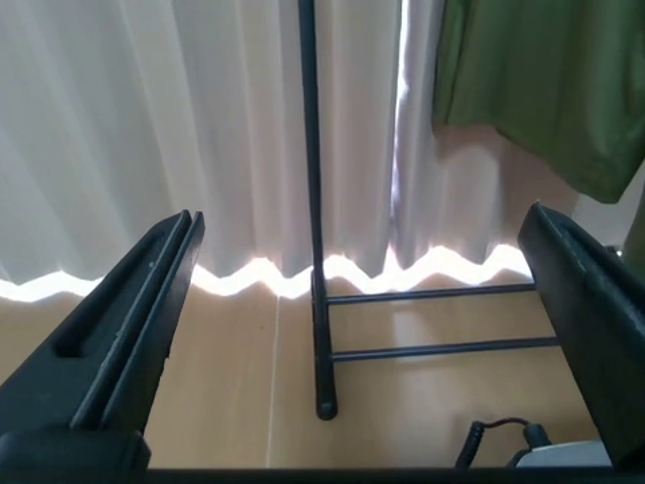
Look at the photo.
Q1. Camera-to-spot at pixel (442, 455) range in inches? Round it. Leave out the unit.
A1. 30

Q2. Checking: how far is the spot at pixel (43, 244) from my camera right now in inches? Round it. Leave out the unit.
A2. 41

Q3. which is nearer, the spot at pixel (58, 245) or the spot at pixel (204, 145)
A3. spot at pixel (204, 145)

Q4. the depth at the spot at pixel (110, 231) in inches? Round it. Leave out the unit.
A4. 40

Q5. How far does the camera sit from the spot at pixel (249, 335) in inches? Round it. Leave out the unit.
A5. 39

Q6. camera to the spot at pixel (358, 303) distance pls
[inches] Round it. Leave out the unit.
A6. 41

